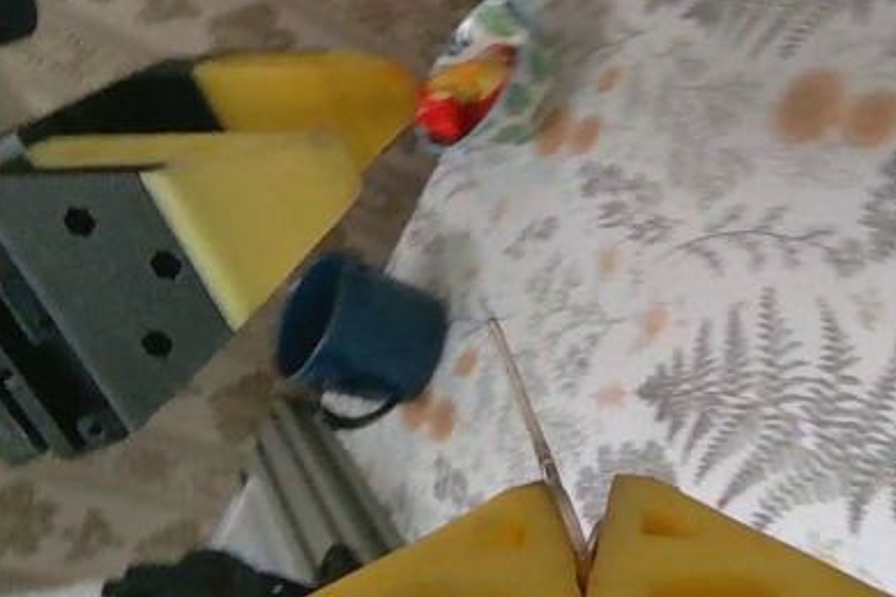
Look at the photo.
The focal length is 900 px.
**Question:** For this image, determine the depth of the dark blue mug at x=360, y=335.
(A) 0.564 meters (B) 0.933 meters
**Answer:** A

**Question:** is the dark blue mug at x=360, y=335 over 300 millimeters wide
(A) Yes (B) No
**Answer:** B

